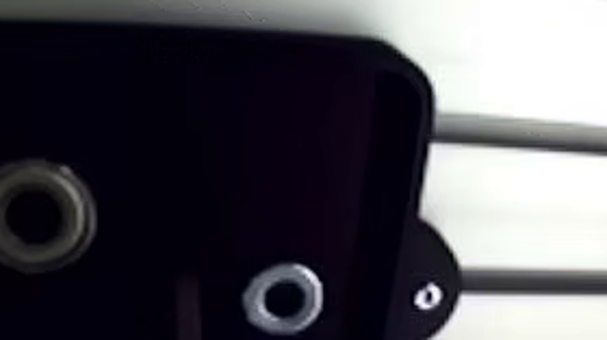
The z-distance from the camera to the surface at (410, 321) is 255 mm.
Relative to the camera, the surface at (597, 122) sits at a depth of 251 mm.
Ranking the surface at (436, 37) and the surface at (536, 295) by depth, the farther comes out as the surface at (536, 295).
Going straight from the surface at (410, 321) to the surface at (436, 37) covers 87 mm.
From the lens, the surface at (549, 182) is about 257 mm away.
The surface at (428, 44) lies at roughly 235 mm from the camera.
